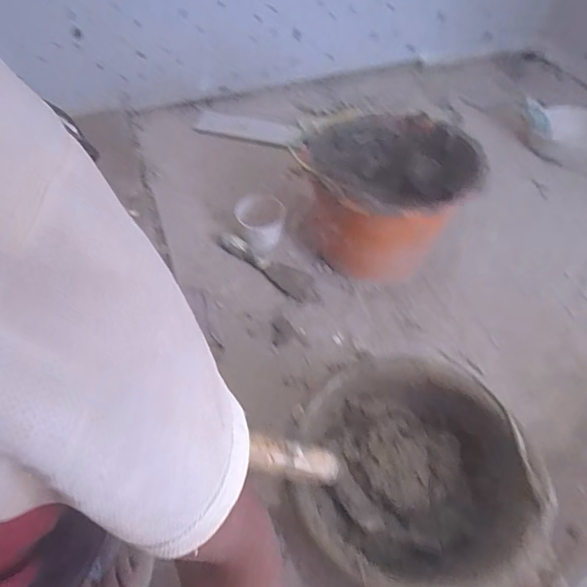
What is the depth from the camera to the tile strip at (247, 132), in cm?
111.3
